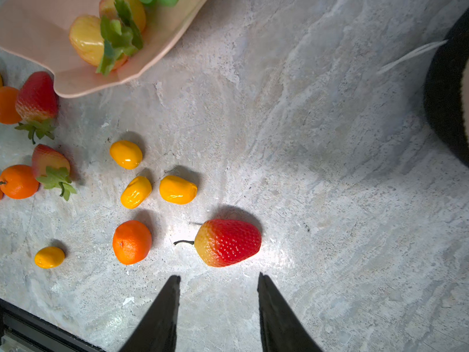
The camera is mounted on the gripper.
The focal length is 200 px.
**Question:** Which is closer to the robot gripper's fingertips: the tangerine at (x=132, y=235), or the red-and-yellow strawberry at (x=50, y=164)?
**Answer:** the tangerine

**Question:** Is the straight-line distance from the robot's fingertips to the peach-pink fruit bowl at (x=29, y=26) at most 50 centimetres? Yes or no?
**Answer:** yes

